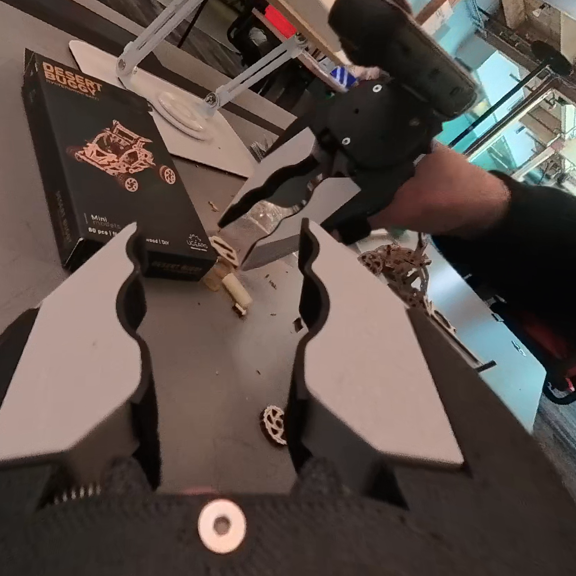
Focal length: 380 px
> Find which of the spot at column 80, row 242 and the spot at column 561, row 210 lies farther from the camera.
The spot at column 561, row 210 is deeper.
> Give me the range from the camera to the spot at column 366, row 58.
Maybe 19.8 centimetres.
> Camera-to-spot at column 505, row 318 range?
Looks like 234.1 centimetres.
